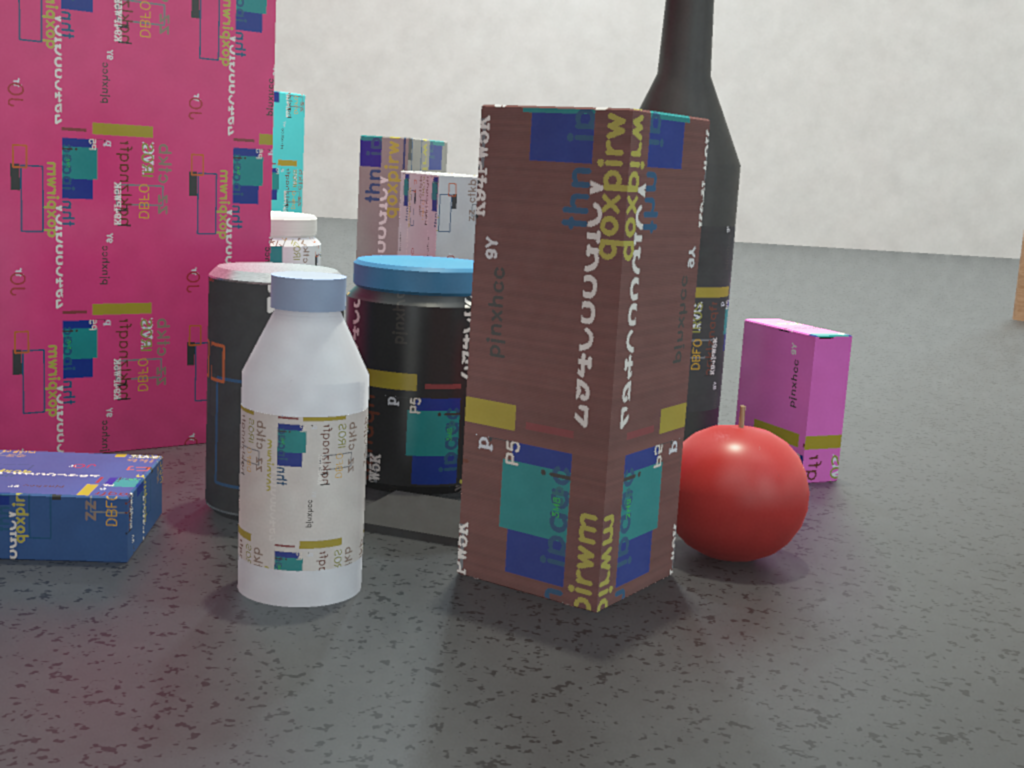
Pick the farther one: the tile seen at column 415, row 517 or the bottle seen at column 303, row 449.

The tile

I need the actual distance from the bottle seen at column 303, row 449 to the box seen at column 579, row 348, not the on-screen one.

11.6 cm

how far apart point column 1018, row 559 and the tile seen at column 415, row 517

30.1 cm

For the box seen at column 579, row 348 and point column 1018, row 559, whose distance to the camera is larger?

Point column 1018, row 559

Along the viewing direction, how far away is point column 900, row 275?

256.2 cm

Find the distance between point column 525, row 334 and the camera.

51.5 cm

distance from point column 525, row 334 to point column 900, row 275?

220.5 cm

Looking at this photo, would you say point column 936, row 702 is nearer to the camera than point column 900, row 365?

Yep

